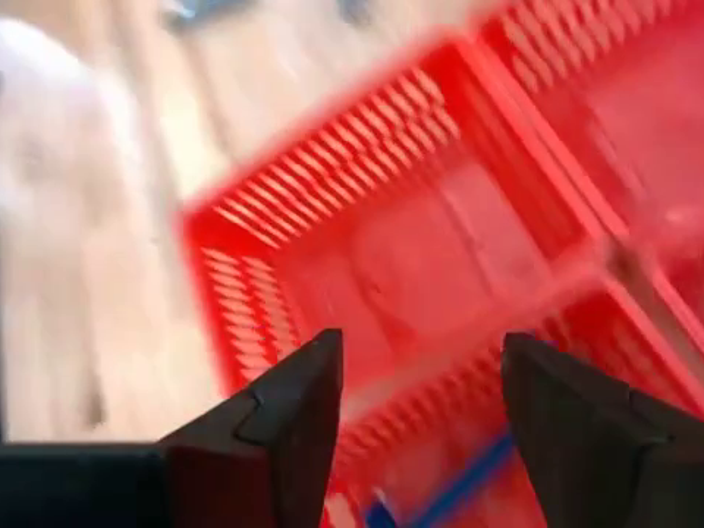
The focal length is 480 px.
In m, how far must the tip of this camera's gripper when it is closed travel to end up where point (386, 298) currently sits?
0.122

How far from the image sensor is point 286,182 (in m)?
0.221

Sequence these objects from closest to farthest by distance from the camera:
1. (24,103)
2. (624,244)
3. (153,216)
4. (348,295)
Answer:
(624,244)
(348,295)
(153,216)
(24,103)

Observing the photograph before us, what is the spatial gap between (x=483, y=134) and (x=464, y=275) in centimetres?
6.4

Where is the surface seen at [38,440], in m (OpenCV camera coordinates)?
(-0.204, 0.116, 0.316)

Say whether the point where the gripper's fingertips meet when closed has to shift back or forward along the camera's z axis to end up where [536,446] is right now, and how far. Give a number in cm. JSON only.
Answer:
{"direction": "back", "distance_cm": 2.4}

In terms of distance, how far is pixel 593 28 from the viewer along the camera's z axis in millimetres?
200

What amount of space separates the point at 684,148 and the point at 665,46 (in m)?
0.049

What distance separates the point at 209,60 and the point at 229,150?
8.0 centimetres

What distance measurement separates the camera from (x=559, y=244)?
189 mm

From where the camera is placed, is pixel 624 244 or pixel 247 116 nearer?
pixel 624 244

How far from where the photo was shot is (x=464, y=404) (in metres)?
0.192

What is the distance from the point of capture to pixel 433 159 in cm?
23.1

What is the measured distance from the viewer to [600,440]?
0.064 meters

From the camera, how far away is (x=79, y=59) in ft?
1.338

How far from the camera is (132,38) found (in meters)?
0.383

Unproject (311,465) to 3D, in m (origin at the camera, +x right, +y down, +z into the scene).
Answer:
(-0.006, 0.033, 0.077)

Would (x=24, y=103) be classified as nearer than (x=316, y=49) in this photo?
No

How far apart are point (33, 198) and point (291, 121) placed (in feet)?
0.791

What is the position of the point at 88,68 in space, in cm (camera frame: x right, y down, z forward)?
(-21.7, -16.2, 40.0)

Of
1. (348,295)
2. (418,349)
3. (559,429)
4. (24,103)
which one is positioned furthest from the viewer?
(24,103)

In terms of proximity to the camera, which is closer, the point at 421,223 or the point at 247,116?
the point at 421,223

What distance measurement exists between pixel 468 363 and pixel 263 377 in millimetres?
97

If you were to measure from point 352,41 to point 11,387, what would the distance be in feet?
1.090

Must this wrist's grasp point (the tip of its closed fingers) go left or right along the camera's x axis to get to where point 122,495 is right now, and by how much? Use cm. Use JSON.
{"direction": "left", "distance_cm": 3.3}

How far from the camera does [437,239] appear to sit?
0.741 ft

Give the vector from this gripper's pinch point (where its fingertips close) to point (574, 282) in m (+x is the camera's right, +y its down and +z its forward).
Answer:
(0.054, -0.013, 0.037)
